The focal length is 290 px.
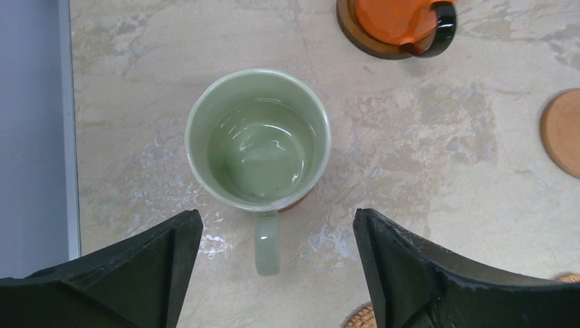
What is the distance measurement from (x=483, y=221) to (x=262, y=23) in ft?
0.92

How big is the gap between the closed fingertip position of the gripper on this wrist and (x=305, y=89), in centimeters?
7.9

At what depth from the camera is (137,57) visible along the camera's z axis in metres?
0.28

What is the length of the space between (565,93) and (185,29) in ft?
1.24

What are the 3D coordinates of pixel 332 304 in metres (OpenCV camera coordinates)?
(0.032, 0.117, 0.249)

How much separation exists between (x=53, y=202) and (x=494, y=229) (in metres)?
0.40

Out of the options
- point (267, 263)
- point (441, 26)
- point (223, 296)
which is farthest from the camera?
point (223, 296)

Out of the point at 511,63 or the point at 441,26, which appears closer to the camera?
the point at 441,26

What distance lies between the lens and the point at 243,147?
0.885 ft

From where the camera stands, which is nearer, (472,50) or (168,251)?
(168,251)

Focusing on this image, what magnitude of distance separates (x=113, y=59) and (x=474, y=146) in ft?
1.17

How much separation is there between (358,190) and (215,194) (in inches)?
5.60

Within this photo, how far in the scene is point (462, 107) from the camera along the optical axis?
0.28 metres

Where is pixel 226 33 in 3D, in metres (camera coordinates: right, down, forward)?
(-0.067, -0.132, 0.289)

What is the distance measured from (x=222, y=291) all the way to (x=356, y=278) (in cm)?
11.4

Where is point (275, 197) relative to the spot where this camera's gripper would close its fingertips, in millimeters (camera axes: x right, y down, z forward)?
(-9, 2, 114)

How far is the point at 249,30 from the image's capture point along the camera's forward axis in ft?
0.95

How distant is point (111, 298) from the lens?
75 mm

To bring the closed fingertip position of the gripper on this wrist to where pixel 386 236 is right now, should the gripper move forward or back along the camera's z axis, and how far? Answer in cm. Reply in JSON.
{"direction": "back", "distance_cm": 4.1}

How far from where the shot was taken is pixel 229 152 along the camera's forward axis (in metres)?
0.26

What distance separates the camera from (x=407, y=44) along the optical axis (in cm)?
26.2

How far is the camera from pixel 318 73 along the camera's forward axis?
0.28 metres

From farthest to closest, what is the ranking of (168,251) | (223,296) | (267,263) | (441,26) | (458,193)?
(458,193)
(223,296)
(441,26)
(267,263)
(168,251)

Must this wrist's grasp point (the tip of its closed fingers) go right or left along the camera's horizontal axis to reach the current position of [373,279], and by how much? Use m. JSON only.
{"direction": "right", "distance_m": 0.041}

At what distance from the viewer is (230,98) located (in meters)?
0.20

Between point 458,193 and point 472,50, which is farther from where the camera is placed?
point 472,50

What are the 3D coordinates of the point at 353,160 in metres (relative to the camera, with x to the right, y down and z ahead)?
(0.055, -0.006, 0.271)
